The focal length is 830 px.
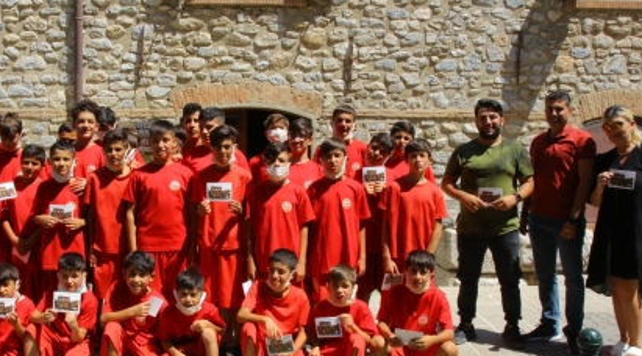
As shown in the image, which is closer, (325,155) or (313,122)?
(325,155)

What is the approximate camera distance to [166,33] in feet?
30.9

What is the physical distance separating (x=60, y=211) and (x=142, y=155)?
81.0 inches

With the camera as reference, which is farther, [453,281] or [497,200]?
[453,281]

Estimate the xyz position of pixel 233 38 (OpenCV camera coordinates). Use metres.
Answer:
(-1.00, -1.60, 9.47)

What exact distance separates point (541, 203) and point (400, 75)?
3420 millimetres

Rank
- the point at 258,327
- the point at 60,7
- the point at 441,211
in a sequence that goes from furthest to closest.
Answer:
the point at 60,7, the point at 441,211, the point at 258,327

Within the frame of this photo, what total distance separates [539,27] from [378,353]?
5.71 metres

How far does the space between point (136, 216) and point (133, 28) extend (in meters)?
4.10

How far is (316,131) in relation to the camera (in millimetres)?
9659

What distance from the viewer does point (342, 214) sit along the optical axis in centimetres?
592

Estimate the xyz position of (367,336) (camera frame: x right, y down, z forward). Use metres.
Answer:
(0.30, 1.02, 5.38)

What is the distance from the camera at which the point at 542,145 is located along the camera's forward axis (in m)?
6.71

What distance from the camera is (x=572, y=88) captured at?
998 cm

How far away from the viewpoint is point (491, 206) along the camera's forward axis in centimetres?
649

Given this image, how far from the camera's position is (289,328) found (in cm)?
540

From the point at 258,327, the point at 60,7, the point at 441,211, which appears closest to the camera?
the point at 258,327

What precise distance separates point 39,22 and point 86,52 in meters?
0.63

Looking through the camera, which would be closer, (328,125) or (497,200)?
(497,200)

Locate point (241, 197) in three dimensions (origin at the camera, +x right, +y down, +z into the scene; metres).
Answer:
(-0.57, 0.14, 5.96)

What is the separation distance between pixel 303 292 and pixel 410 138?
1973 millimetres

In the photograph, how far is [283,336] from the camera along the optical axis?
529 centimetres

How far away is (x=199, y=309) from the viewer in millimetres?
5371
